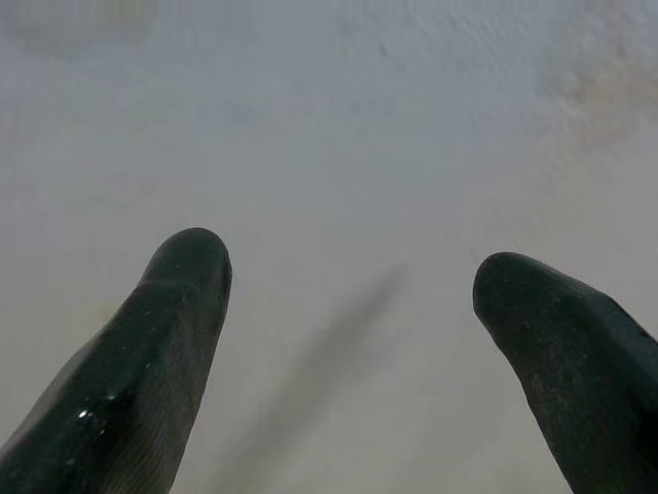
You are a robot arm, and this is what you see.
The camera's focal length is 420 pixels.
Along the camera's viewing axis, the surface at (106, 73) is 19 cm out.
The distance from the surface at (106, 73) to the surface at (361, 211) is 14 cm.
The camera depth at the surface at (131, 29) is 18 cm.
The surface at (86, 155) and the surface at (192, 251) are 16 cm apart.
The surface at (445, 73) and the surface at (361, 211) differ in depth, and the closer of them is the surface at (445, 73).
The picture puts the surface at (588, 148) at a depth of 23 cm.
